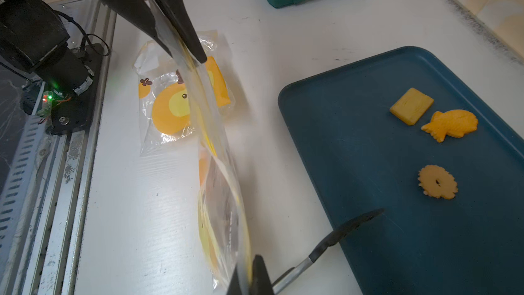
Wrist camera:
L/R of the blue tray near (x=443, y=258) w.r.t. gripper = right
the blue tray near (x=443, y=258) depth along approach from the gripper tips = 9.3 centimetres
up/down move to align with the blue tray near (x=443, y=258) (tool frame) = 11.1 centimetres down
